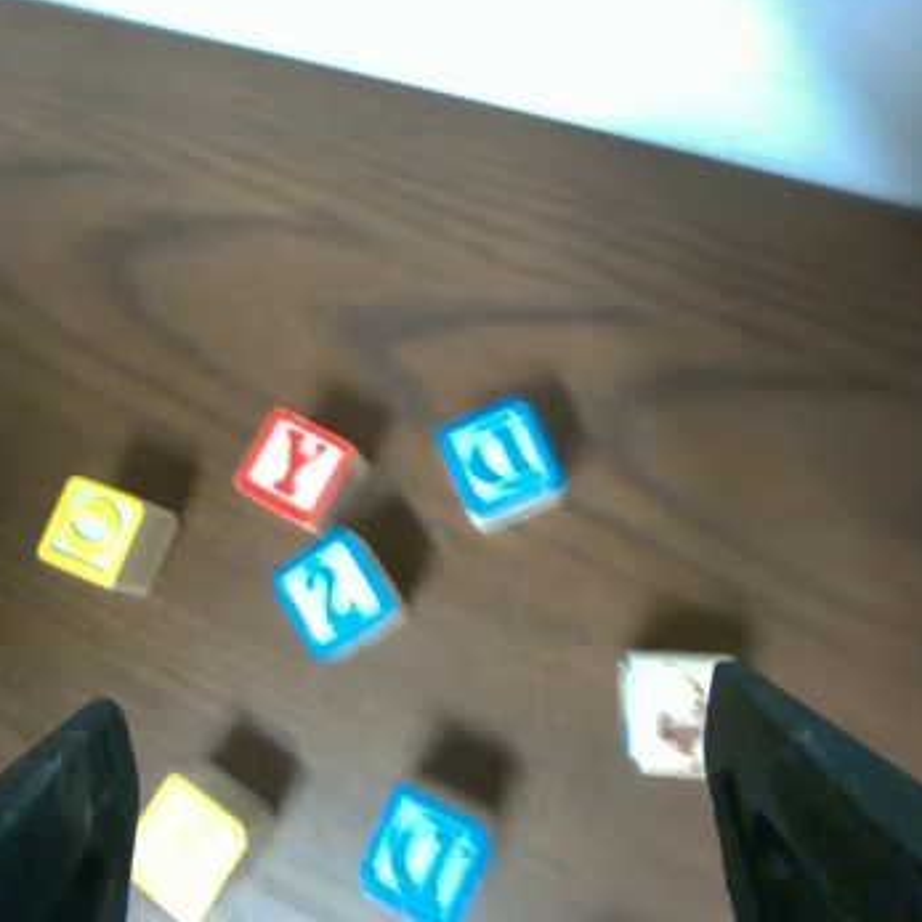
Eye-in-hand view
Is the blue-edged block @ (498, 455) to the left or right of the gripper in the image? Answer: right
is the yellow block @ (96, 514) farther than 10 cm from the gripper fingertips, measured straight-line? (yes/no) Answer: yes
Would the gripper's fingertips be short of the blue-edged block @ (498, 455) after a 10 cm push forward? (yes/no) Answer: yes
